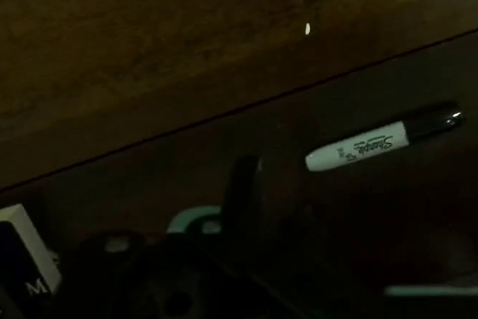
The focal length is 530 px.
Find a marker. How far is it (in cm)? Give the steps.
Position in the image: (400, 134)
Opposite edges: (306, 165), (462, 113)
Size in pixels = sqrt((462 - 306)^2 + (165 - 113)^2) = 164 px
Actual size: about 14.0 cm
Distance from the camera = focal length * actual size / size in pixels = 530 * 14.0 / 164 = 45.2 cm
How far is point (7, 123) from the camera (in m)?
0.451
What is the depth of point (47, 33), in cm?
43.0
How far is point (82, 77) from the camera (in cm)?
44.0
